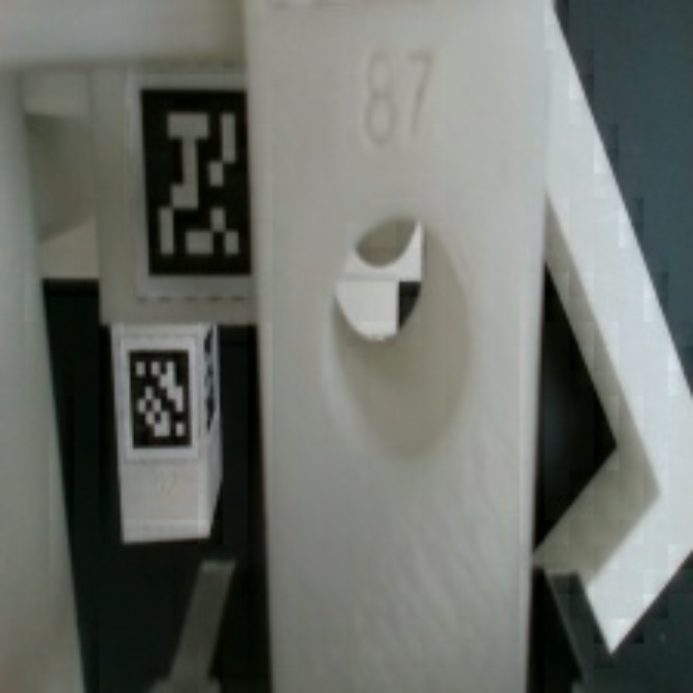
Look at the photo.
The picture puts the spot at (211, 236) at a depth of 98 mm.
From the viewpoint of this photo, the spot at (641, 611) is 193 mm away.
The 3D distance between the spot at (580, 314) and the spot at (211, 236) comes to 151 mm.
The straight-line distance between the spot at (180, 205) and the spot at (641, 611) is 192 mm.
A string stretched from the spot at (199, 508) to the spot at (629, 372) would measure 161 mm.
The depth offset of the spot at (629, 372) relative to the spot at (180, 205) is 84 mm.
